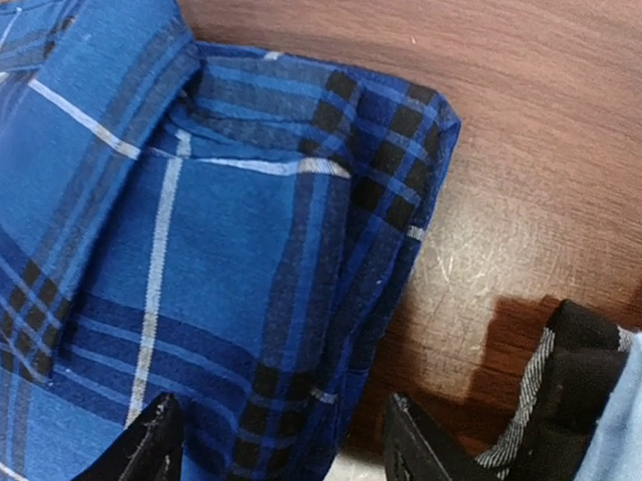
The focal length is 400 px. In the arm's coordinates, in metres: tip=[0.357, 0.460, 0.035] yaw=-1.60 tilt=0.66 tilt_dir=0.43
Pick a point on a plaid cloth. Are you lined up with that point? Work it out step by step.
Plaid cloth: pixel (168, 212)
Spot straight below the gripper: (282, 416)
Gap right in the image ≈ -0.023 m
Gap up in the image ≈ 0.052 m
Image right, in the arm's axes = (cos(yaw), sin(yaw)) = (cos(-1.60), sin(-1.60)) = (-0.029, -1.000)
Image up, in the arm's axes = (-sin(yaw), cos(yaw)) = (1.000, -0.029)
Move = gap right · image right + gap up · image up = -0.023 · (-0.029, -1.000) + 0.052 · (1.000, -0.029) = (0.053, 0.021) m
Target = tip + move = (0.357, 0.460) + (0.053, 0.021) = (0.410, 0.481) m
Length of the move = √(0.053² + 0.021²) = 0.057 m
Lined up (within 0.02 m)? 0.057 ≥ 0.02, so no
